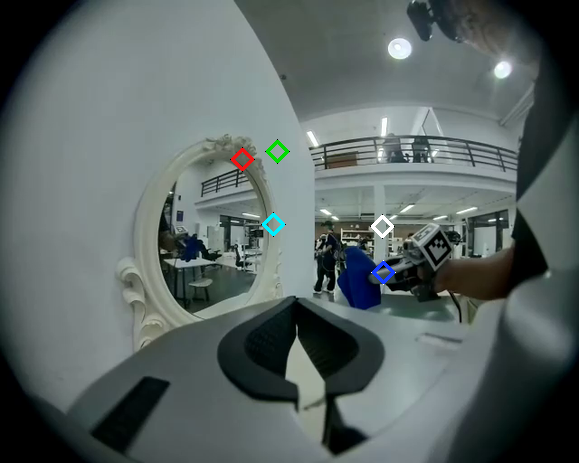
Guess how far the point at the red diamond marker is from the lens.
18.0in

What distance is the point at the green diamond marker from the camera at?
27.2in

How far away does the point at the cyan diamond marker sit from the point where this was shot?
25.6in

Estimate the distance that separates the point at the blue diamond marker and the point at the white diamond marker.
115.0in

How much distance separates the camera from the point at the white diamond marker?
102.4in

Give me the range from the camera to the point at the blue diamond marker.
10.0in

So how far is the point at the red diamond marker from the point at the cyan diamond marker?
12.6in

